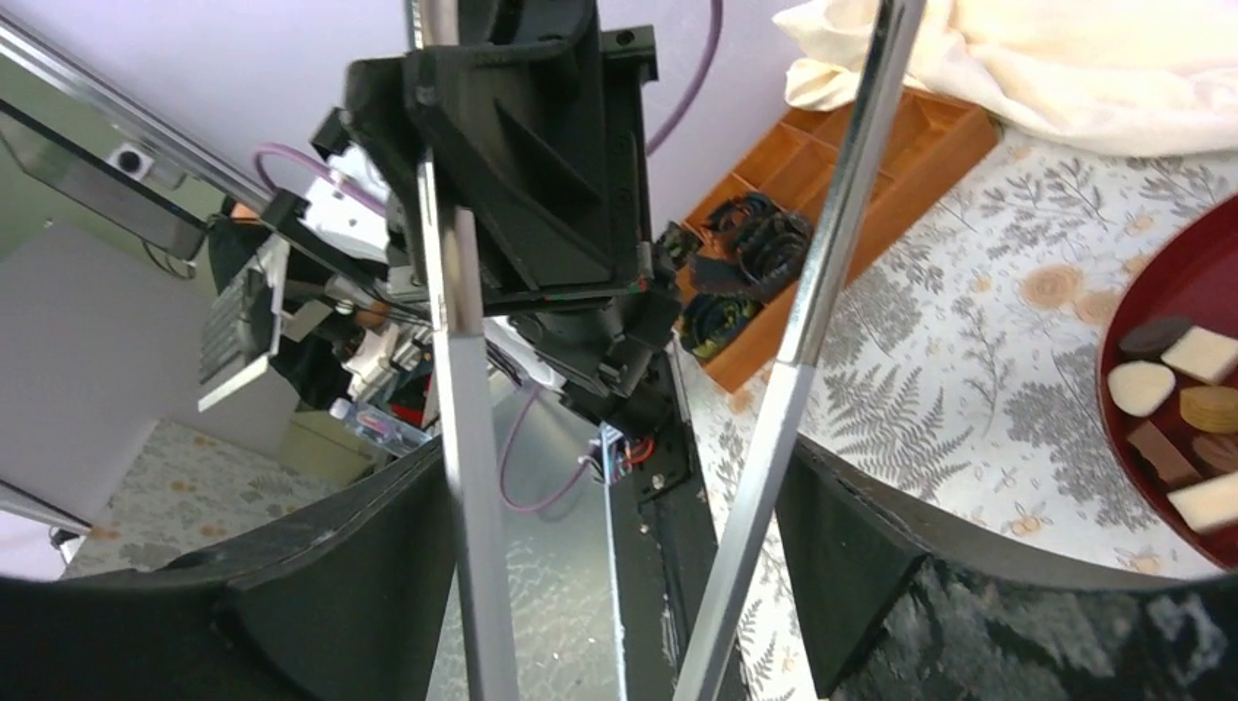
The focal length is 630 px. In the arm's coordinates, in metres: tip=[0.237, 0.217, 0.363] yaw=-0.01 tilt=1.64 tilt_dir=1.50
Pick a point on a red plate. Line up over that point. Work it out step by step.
Red plate: pixel (1184, 285)
Going straight down, the gripper lands at: (621, 435)
Offset right in the picture ≈ 0.178 m
Offset up in the picture ≈ 0.230 m
Picture right, in the arm's axes = (cos(yaw), sin(yaw)) = (cos(-0.01), sin(-0.01)) = (1.000, -0.010)
Picture up, in the arm's axes = (-sin(yaw), cos(yaw)) = (0.010, 1.000)
Move = offset right · picture right + offset up · picture up = 0.178 · (1.000, -0.010) + 0.230 · (0.010, 1.000) = (0.180, 0.228) m
Goal = tip + move = (0.237, 0.217) + (0.180, 0.228) = (0.417, 0.445) m
Distance to move = √(0.180² + 0.228²) = 0.290 m
Lined up before moving (within 0.02 m)? 0.290 ≥ 0.02, so no
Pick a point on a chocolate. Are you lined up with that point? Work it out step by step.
Chocolate: pixel (1149, 339)
Going straight down, the gripper lands at: (621, 435)
Offset right in the picture ≈ 0.141 m
Offset up in the picture ≈ 0.192 m
Picture right, in the arm's axes = (cos(yaw), sin(yaw)) = (cos(-0.01), sin(-0.01)) = (1.000, -0.010)
Picture up, in the arm's axes = (-sin(yaw), cos(yaw)) = (0.010, 1.000)
Move = offset right · picture right + offset up · picture up = 0.141 · (1.000, -0.010) + 0.192 · (0.010, 1.000) = (0.143, 0.191) m
Goal = tip + move = (0.237, 0.217) + (0.143, 0.191) = (0.380, 0.408) m
Distance to move = √(0.143² + 0.191²) = 0.239 m
Lined up (within 0.02 m)? 0.239 ≥ 0.02, so no
